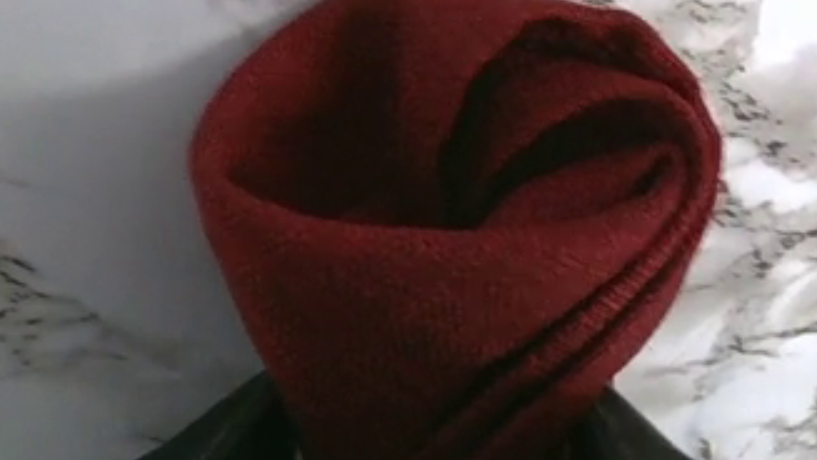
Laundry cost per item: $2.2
Give the distance from the end effector fingertips to the dark red napkin seen at (450,196). No need to be exact. Reply in plain English.
It measures 3 cm.
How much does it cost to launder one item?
It costs $2.2 to launder one item.
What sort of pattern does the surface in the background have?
Marble-like dark veining
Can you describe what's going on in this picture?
A dark red piece of cloth, rolled and folded into a loose cone shape, fills most of the view. Dark gripper fingers show at the bottom edge on either side of it. Behind it is a white surface with dark, marble-like veins, partly in shadow on the left.
